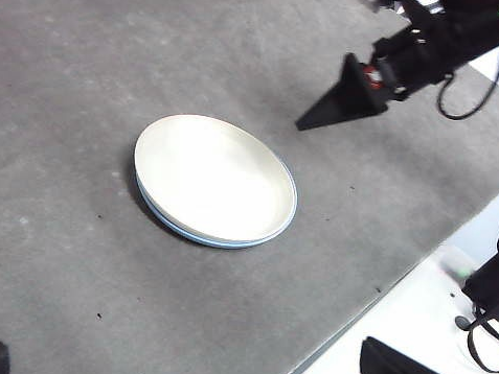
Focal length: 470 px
lateral correction for the blue plate seen at x=200, y=237 ... Right
forward distance from the gripper tips along the tool axis to the blue plate seen at x=200, y=237 ... 0.389 metres
